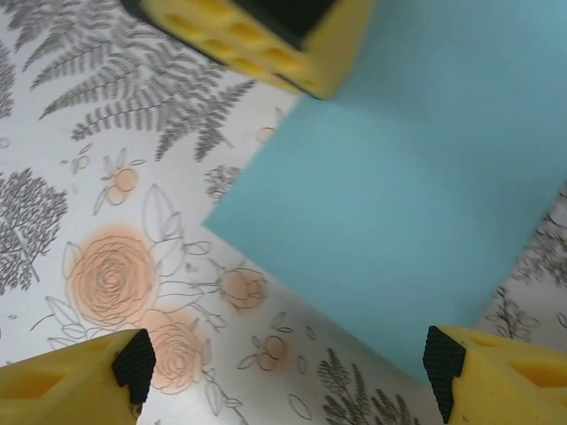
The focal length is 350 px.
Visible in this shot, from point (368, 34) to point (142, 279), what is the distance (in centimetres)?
14.4

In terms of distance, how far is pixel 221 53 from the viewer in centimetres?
11.0

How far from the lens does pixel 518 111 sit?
0.14 m

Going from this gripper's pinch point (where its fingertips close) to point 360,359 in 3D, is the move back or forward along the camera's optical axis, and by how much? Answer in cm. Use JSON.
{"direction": "forward", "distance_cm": 3.6}

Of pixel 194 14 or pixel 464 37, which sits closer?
pixel 194 14

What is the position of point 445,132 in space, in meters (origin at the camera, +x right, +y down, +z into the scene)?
(0.064, -0.032, 0.139)

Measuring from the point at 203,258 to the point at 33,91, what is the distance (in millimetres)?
125

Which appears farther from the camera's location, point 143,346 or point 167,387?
point 167,387

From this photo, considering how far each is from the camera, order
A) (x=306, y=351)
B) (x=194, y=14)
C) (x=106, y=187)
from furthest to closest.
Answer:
(x=106, y=187)
(x=306, y=351)
(x=194, y=14)

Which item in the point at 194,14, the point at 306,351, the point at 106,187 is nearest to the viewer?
the point at 194,14

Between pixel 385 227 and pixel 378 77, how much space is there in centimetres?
6.4

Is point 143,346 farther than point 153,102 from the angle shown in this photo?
No

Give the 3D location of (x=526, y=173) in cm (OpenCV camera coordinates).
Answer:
(9.4, -1.5, 13.4)

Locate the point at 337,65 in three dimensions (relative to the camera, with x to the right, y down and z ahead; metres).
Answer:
(0.016, -0.046, 0.109)

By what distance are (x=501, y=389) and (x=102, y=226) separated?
0.15 meters

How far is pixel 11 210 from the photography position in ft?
0.52

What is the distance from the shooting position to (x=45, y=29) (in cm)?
17.9

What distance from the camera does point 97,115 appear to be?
164 millimetres

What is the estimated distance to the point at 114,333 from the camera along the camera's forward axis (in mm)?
86

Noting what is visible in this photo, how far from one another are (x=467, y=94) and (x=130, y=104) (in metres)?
0.15

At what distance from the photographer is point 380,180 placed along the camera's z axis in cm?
14.0

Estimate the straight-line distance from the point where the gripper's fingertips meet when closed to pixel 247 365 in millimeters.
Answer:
49

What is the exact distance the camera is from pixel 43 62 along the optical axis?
17.5cm

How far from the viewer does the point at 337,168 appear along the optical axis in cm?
14.3

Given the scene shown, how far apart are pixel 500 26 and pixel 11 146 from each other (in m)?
0.23

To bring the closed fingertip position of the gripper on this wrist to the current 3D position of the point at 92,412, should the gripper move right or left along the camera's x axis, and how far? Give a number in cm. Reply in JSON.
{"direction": "left", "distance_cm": 3.8}

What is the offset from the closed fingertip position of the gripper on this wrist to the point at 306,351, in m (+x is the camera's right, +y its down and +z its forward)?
(0.007, 0.017, 0.039)
